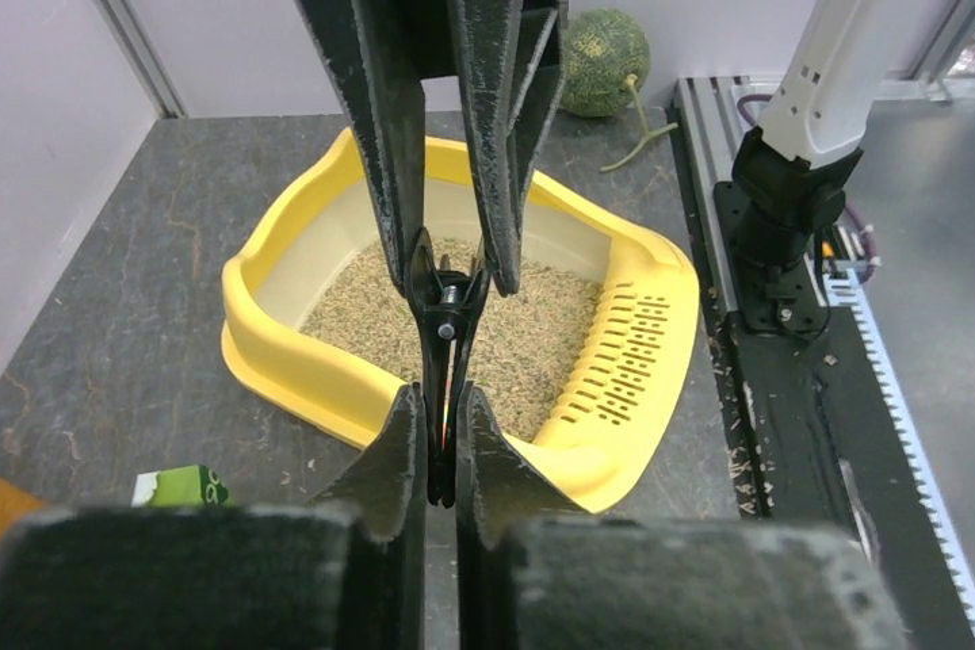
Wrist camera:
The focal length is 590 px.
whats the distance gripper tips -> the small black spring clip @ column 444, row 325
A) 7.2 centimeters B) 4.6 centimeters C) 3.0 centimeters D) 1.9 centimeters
D)
